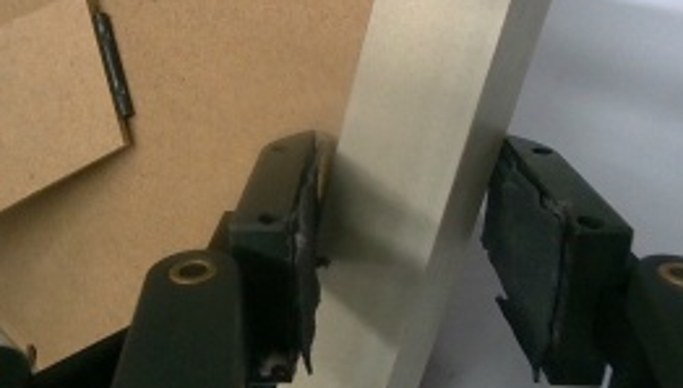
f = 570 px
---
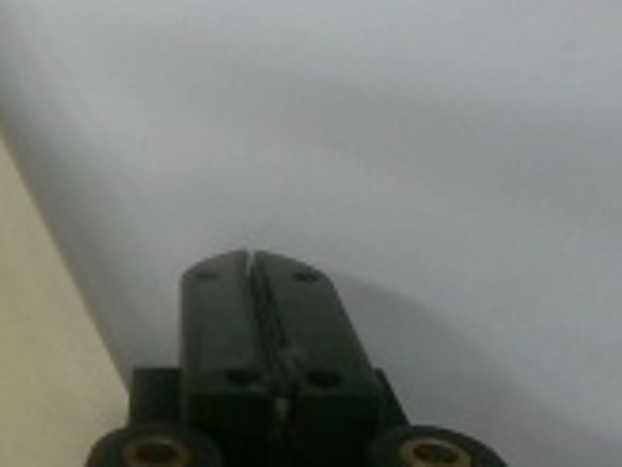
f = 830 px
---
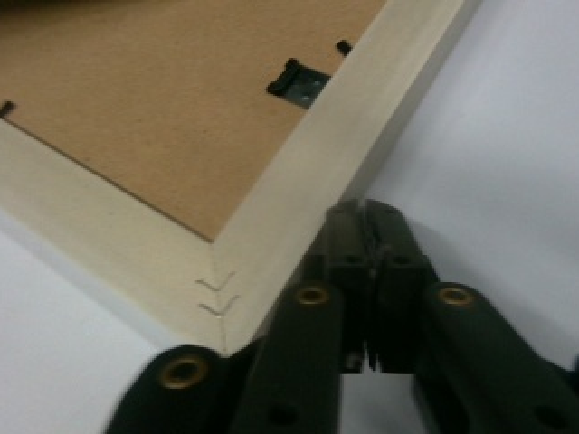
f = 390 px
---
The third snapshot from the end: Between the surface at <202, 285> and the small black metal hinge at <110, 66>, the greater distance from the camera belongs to the small black metal hinge at <110, 66>.
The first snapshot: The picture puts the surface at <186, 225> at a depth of 14 cm.
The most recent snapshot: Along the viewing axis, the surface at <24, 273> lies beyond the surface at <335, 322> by 7 cm.
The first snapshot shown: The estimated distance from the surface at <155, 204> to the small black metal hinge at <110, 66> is 4 cm.
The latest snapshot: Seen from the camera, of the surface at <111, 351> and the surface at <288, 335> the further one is the surface at <111, 351>.
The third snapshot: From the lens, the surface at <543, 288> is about 10 cm away.
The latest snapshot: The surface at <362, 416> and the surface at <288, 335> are 5 cm apart.
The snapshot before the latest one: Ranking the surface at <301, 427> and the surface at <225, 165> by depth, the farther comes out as the surface at <225, 165>.
